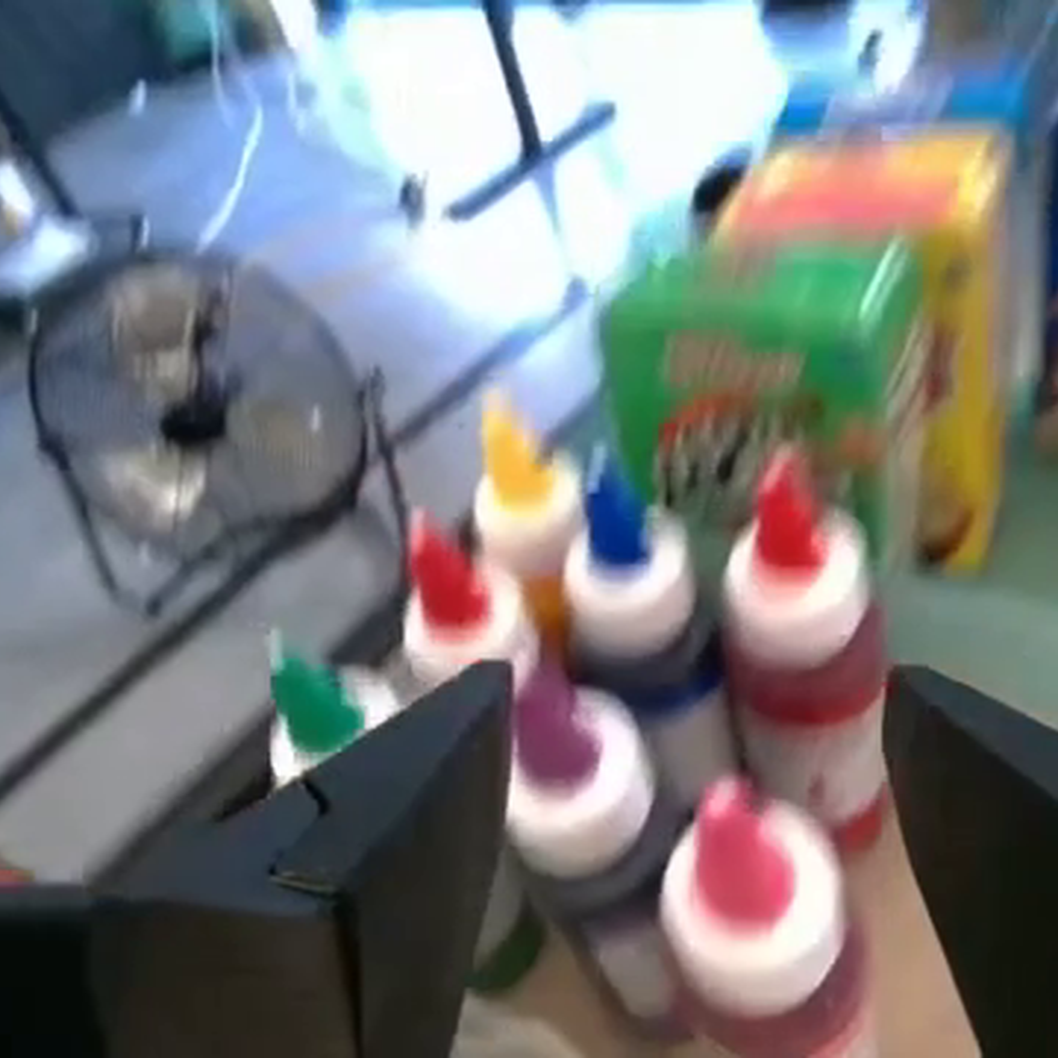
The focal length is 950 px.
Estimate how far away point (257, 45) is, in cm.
458.7
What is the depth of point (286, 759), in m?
0.18
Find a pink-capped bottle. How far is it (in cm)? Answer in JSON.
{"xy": [765, 944], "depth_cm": 13.8}
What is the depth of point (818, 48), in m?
3.03
